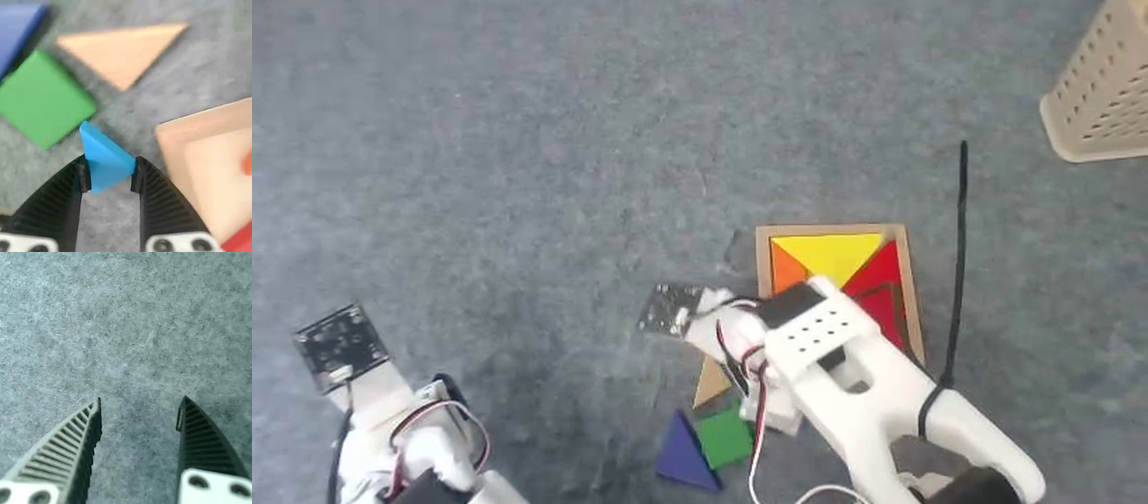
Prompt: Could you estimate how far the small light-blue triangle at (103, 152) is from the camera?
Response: 4.3 inches.

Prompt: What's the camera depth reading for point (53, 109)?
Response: 4.3 inches.

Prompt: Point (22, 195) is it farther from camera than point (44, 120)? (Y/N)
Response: Y.

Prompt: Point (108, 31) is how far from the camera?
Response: 3.9 inches.

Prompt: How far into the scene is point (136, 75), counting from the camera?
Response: 4.0 inches.

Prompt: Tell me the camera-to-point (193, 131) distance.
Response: 4.5 inches.

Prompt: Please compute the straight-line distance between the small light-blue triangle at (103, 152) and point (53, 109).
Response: 1.2 inches.

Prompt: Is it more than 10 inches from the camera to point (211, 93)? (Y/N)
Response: N.

